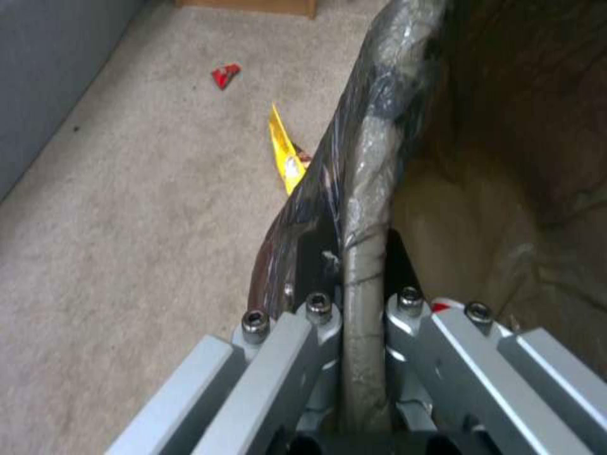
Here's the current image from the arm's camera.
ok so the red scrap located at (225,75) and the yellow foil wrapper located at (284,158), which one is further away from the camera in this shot The red scrap
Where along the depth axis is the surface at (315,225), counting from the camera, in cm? 14.1 centimeters
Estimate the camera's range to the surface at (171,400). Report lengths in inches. 2.6 inches
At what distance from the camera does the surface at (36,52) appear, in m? 0.543 meters
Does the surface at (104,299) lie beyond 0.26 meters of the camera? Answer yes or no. Yes
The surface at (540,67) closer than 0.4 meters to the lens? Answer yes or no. Yes
